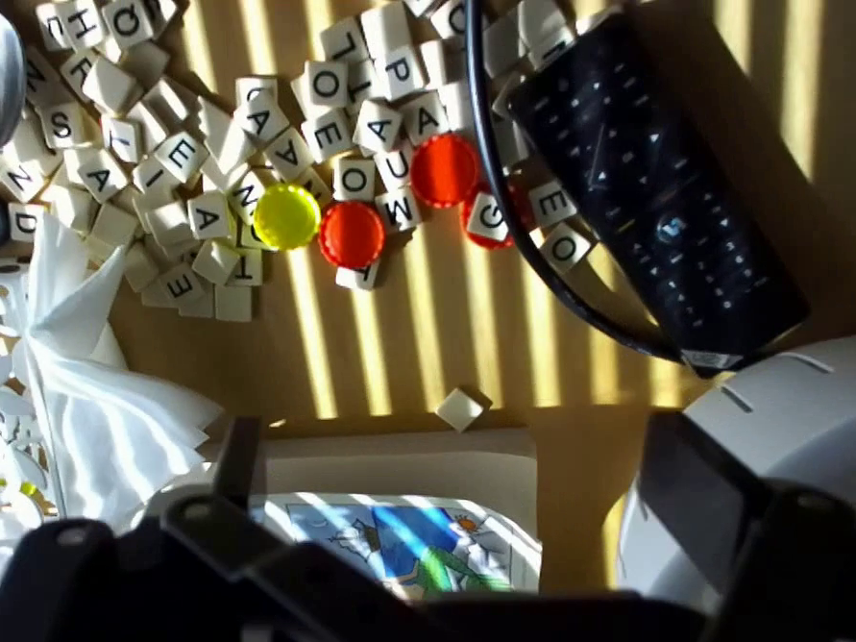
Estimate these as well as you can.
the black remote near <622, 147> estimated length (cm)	15.9
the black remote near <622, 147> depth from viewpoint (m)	0.296
